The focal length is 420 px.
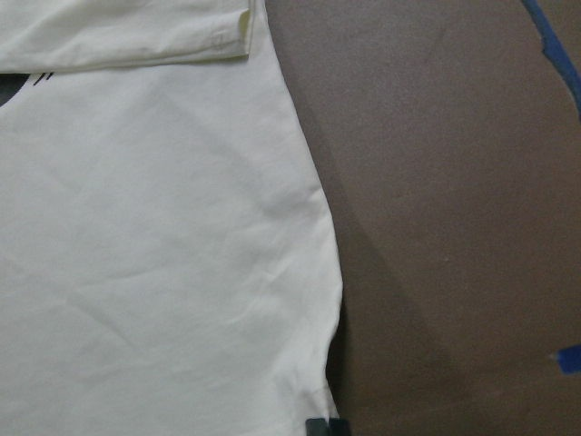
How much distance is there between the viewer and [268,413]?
0.199 meters

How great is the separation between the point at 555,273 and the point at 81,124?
0.279 m

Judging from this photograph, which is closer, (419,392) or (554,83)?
(419,392)

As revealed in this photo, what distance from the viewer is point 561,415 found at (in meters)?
0.174

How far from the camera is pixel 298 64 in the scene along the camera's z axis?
0.806 feet

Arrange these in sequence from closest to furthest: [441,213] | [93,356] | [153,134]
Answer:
1. [441,213]
2. [93,356]
3. [153,134]

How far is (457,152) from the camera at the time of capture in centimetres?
21.1

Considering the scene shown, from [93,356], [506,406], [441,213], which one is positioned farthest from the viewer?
[93,356]

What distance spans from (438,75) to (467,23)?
0.035 meters

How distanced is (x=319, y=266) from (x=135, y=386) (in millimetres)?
114

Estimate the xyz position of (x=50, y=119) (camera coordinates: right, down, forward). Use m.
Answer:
(-0.159, -0.064, 0.276)

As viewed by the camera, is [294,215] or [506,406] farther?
[294,215]

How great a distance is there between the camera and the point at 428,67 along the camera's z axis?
0.227 meters

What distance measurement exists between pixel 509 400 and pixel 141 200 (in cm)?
21.2

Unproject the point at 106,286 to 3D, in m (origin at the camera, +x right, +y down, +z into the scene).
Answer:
(-0.104, 0.039, 0.236)

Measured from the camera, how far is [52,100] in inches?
11.00

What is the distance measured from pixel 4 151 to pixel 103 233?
0.340 feet

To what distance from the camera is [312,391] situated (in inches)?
7.07

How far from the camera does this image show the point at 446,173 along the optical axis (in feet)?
0.689

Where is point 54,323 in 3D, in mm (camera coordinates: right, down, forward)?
(-134, 61, 238)

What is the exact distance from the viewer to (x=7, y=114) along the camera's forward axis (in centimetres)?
28.5

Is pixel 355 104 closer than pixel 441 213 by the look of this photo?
No

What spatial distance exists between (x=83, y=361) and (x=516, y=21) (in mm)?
296
